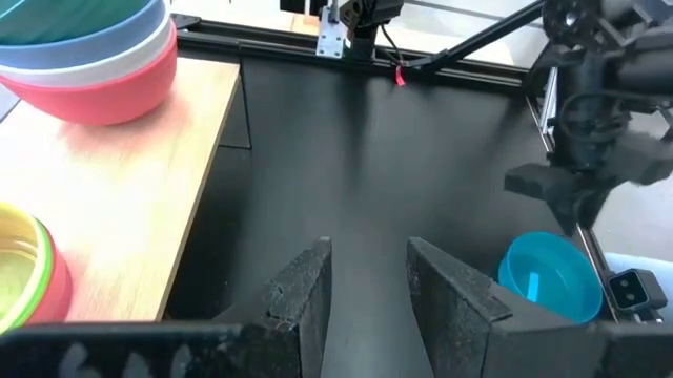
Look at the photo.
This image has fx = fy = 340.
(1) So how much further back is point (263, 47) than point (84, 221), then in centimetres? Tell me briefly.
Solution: Something like 37.5 cm.
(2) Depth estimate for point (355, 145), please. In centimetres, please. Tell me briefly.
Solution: 55.7 cm from the camera.
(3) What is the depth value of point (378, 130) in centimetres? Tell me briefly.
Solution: 58.3 cm or so.
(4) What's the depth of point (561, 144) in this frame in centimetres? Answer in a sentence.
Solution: Its depth is about 38.4 cm.
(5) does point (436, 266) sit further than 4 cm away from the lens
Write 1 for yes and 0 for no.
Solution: 1
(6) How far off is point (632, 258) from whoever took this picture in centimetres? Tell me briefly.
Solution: Around 49.0 cm.
